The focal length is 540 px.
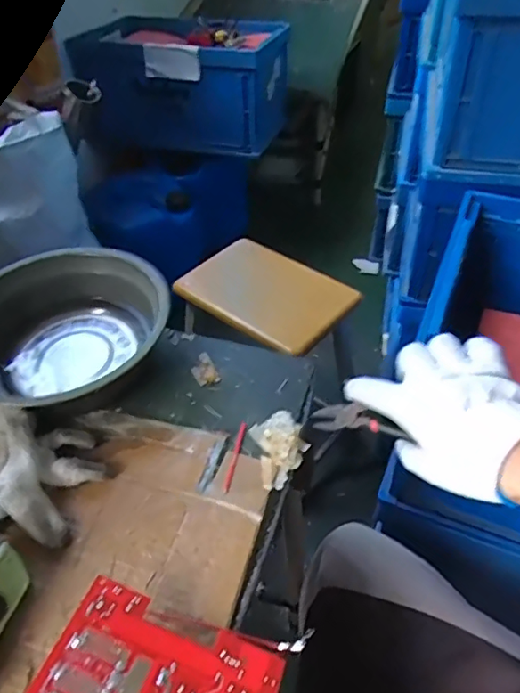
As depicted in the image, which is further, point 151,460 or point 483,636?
point 483,636

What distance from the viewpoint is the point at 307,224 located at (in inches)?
80.54

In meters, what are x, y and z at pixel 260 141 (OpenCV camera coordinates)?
(0.001, -0.566, 1.498)

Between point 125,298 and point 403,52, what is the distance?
1.089 m

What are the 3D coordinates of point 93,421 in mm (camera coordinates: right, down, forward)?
(-143, 65, 469)

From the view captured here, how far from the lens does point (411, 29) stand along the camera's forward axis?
3.998 feet

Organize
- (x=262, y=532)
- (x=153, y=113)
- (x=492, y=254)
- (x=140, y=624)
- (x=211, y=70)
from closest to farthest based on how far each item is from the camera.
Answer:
(x=140, y=624) < (x=262, y=532) < (x=492, y=254) < (x=211, y=70) < (x=153, y=113)

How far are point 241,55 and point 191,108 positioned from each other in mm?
211

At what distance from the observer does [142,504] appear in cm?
41.5

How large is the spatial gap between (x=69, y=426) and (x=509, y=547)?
51.5 cm

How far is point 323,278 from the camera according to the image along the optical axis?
1038 millimetres

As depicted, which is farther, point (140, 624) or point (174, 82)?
point (174, 82)

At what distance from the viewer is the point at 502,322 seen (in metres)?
0.746

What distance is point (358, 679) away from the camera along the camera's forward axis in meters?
0.522

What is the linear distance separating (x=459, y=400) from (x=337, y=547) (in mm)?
336

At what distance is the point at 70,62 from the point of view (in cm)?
138.2

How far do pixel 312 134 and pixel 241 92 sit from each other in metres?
0.489

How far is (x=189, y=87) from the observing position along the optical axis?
140.2cm

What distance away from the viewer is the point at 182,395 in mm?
488

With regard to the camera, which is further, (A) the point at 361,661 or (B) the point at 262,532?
(A) the point at 361,661

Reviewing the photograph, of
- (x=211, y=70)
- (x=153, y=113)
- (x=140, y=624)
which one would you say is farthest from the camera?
(x=153, y=113)

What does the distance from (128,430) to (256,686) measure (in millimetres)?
221

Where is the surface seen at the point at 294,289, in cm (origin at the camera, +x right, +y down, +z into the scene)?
(6.7, -11.0, 105.6)
